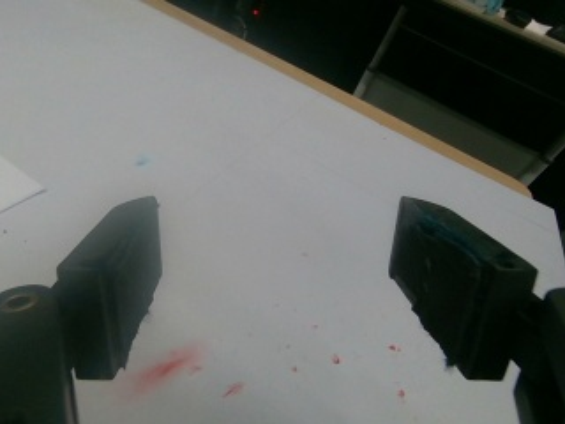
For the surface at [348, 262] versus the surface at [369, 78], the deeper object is the surface at [369, 78].
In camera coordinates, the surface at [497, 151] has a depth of 1.622 m.
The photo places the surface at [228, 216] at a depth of 0.254 m.
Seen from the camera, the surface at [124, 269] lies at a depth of 0.074 m.
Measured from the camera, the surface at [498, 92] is 1.516 m away.
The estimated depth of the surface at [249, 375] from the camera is 0.180 m.
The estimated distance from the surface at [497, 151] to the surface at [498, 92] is 0.234 m.
